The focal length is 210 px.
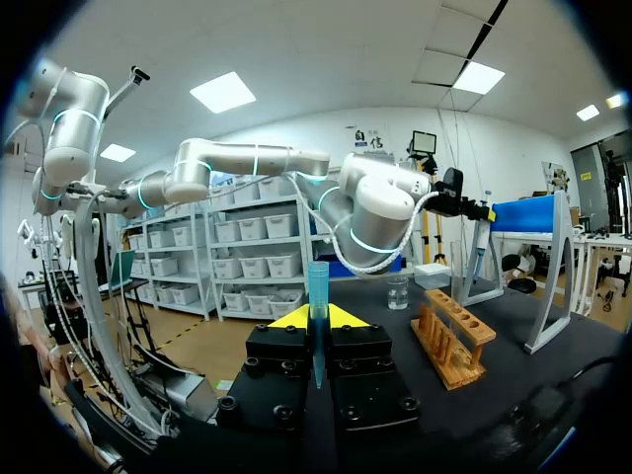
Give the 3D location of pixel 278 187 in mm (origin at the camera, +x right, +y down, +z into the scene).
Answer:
(-429, -452, 2108)

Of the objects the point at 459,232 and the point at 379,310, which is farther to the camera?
the point at 459,232

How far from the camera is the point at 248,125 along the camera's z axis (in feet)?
8.856

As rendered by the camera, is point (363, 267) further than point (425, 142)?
No

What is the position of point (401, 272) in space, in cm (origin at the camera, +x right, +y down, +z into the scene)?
(78.7, 40.1, 189.0)

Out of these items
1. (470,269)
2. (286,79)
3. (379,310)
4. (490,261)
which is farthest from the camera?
(490,261)

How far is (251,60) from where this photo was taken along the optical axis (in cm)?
141.6

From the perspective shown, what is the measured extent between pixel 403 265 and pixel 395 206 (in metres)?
1.876

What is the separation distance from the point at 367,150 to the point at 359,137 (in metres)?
0.208

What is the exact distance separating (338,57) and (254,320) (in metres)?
3.004

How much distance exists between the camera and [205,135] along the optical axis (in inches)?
105.84

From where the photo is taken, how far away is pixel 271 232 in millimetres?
2142

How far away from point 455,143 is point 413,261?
1829 millimetres

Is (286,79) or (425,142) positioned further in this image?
(286,79)

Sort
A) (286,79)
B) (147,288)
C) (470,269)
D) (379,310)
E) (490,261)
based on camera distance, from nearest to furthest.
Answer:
(470,269) < (379,310) < (286,79) < (490,261) < (147,288)

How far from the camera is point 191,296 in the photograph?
8.068 ft

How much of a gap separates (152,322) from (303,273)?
2.223 m

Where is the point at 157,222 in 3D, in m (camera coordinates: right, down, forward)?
(-2.659, -0.130, 2.643)

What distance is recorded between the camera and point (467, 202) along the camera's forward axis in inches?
14.90

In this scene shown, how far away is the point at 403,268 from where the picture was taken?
1.963 meters

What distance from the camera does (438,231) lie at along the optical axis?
1.984 metres

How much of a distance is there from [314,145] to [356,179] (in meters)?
2.397

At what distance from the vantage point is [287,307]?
190.9 centimetres
